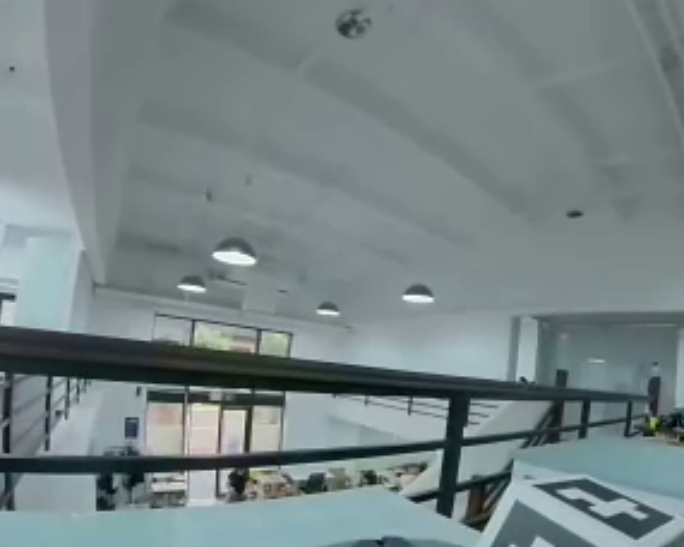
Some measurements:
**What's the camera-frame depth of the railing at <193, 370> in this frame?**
69.5 centimeters

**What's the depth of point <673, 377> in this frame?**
384.2 centimeters

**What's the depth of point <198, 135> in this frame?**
394.3 centimeters

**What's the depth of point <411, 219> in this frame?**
543.6 centimeters

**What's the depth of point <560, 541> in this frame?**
9.5 centimeters

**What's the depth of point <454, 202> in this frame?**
490.5 centimeters

